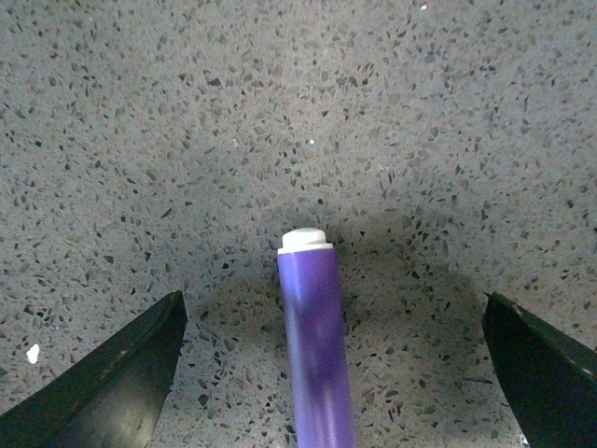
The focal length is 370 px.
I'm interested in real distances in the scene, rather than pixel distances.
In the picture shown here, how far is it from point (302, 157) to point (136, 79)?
0.058 metres

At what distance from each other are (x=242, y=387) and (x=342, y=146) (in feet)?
0.249

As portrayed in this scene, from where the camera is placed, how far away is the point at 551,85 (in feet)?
0.374

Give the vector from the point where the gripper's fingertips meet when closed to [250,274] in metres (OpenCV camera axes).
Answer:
(-0.023, -0.008, 0.006)

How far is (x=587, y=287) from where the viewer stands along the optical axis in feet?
0.350

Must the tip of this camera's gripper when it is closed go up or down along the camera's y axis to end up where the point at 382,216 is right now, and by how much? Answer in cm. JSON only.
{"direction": "up", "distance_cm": 2.5}

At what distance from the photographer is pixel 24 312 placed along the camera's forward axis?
0.352 ft

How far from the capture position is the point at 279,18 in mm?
118

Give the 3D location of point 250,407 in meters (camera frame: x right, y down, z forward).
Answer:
(-0.013, 0.050, 0.104)

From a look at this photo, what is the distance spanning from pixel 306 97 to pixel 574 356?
0.308ft

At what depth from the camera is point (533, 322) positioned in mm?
87

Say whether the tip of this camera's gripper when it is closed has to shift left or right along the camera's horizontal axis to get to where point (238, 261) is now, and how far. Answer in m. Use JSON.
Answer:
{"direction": "left", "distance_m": 0.026}

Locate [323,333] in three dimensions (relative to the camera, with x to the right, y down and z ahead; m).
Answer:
(0.006, 0.027, 0.096)

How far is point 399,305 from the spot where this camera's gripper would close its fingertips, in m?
0.021

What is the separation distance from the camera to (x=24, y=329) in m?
0.107

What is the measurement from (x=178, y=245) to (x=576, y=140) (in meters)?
0.124

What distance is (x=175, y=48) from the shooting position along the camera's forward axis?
0.384 feet

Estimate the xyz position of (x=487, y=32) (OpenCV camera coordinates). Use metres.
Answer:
(0.060, -0.062, 0.117)

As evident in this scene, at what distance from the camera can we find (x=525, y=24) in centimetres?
11.7

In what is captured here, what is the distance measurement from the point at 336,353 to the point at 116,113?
9.7cm

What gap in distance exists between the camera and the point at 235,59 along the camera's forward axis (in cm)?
11.6

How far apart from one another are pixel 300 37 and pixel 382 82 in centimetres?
3.0
